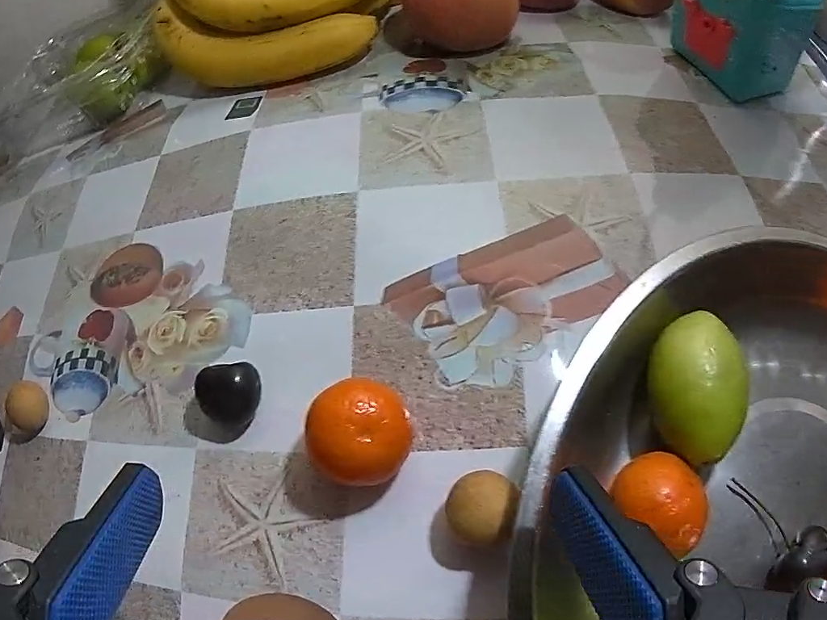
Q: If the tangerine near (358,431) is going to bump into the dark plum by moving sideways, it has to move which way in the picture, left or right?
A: left
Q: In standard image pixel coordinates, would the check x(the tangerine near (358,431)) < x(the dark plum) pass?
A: no
